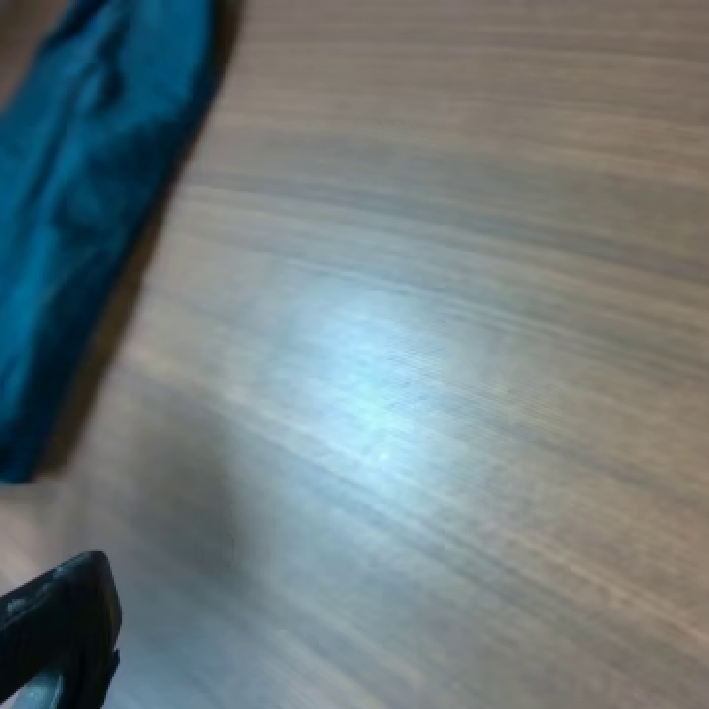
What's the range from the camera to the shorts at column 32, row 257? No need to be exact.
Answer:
42 cm
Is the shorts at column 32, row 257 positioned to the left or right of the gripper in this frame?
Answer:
left
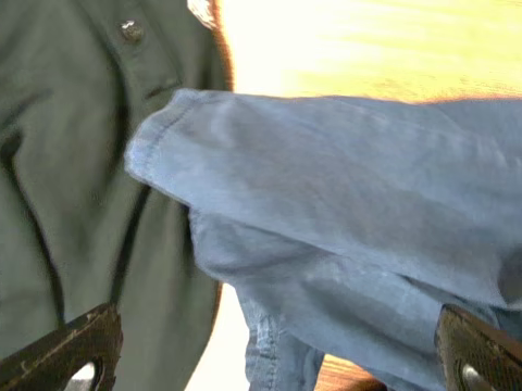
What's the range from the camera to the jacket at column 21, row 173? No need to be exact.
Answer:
20 cm
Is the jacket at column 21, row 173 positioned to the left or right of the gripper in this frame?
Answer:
left
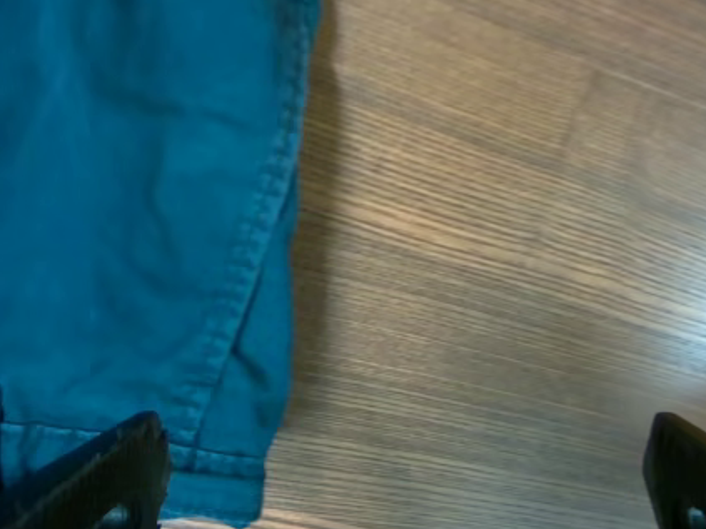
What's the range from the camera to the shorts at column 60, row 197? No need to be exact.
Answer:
15 cm
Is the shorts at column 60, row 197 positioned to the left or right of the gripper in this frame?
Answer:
left
